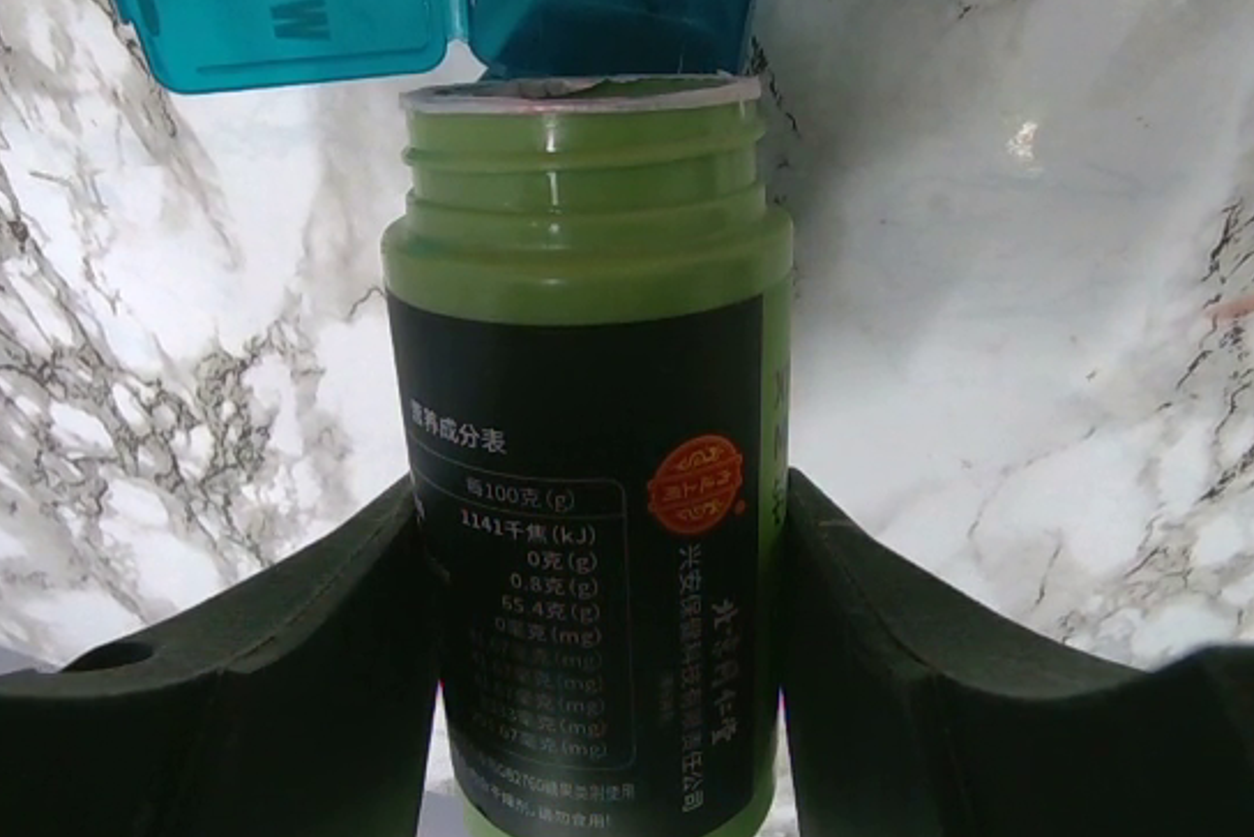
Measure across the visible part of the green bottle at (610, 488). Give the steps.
Real size ≈ 4.6 cm
Endpoints: (413, 488), (787, 488)
Size in pixels = 787 - 413 = 374 px
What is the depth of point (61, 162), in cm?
20.0
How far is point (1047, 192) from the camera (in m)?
0.14
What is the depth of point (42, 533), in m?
0.37
